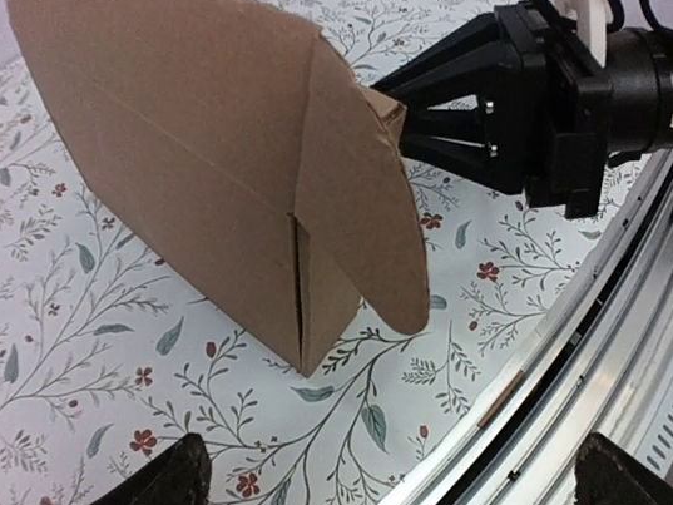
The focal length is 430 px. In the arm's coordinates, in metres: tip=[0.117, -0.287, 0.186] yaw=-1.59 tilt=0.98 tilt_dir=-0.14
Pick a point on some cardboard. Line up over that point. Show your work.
Cardboard: at (208, 113)
Spot straight below the gripper: (344, 471)
Offset right in the picture ~ -0.061 m
Offset up in the picture ~ 0.094 m
Picture right, in the arm's axes = (cos(yaw), sin(yaw)) = (cos(-1.59), sin(-1.59)) = (-0.019, -1.000)
Picture up, in the arm's axes = (-sin(yaw), cos(yaw)) = (1.000, -0.019)
Move = offset right * picture right + offset up * picture up = -0.061 * (-0.019, -1.000) + 0.094 * (1.000, -0.019) = (0.095, 0.059) m
Target = tip + move = (0.117, -0.287) + (0.095, 0.059) = (0.212, -0.228) m
Length of the move = sqrt(0.095**2 + 0.059**2) = 0.112 m
Already lined up (within 0.02 m)? 0.112 >= 0.02, so no
